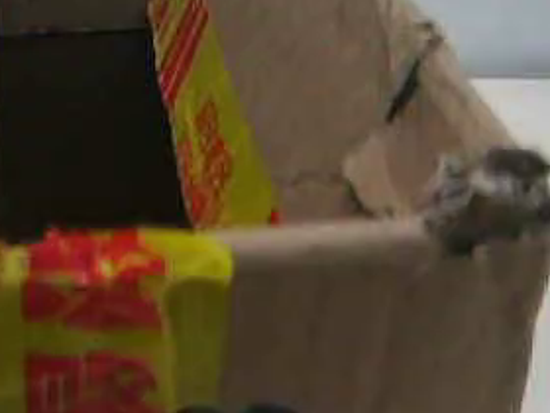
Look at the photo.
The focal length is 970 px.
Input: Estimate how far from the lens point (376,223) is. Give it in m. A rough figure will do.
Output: Its depth is about 0.15 metres.
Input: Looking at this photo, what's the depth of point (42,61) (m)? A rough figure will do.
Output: Point (42,61) sits about 0.41 metres away.
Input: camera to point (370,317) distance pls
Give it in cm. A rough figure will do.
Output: Roughly 16 centimetres from the viewpoint.
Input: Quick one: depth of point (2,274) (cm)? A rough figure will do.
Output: The depth is 14 centimetres.
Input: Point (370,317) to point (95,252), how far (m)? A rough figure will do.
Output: Roughly 0.05 metres.
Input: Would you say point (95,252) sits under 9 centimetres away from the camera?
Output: no
